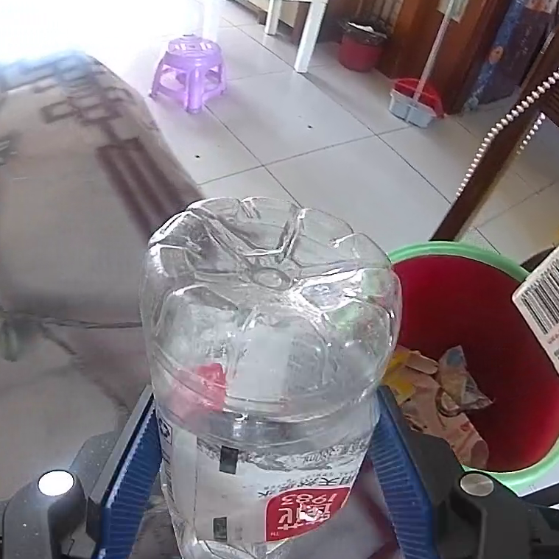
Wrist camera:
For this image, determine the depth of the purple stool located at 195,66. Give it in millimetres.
approximately 1603mm
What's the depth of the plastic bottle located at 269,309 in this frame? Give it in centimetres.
approximately 9.4cm
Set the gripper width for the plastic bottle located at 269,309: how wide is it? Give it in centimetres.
approximately 5.2cm
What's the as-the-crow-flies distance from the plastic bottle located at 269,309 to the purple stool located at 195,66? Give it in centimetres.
approximately 175.8cm
